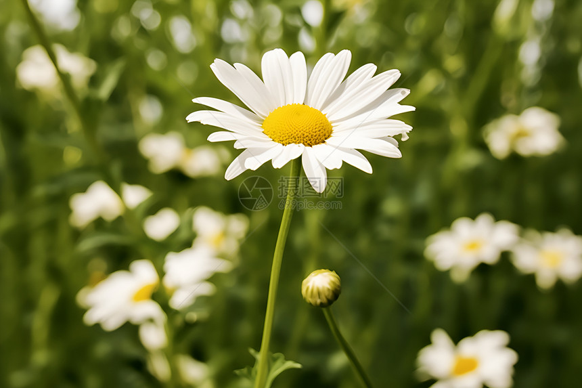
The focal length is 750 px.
How far into the scene is the white daisy flower located at <306, 114>, counting from the camera, in millimeters? Answer in JSON.
Answer:
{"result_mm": 171}
What distance separates the white petal located at <378, 108> from the camera, in millimeters? Answer in JSON.
Answer:
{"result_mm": 172}
Determine whether the surface at <323, 97> is positioned at a distance of less than 400 millimetres from the camera. Answer in JSON.
Answer:
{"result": true}
Next, the distance between the yellow disc floret located at <297, 125> and the white daisy flower located at <306, 114>. (in millimeters) Answer in JSON.
Answer:
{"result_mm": 4}
How far does the camera sit from the blurred white flower located at <470, 244>, in millimeters? Answer in JSON.
Answer:
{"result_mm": 364}
Where along the depth axis is the yellow disc floret located at <297, 125>, counting from the camera, in millimeters? Answer in JSON.
Answer:
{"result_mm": 169}
What depth would a depth sensor at the camera report for the surface at <285, 307>, in millimeters? Answer in JSON.
Answer:
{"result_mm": 353}
Is the separation between the surface at <581, 93> and the camera under 200 millimetres? Answer in JSON.
Answer:
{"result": false}
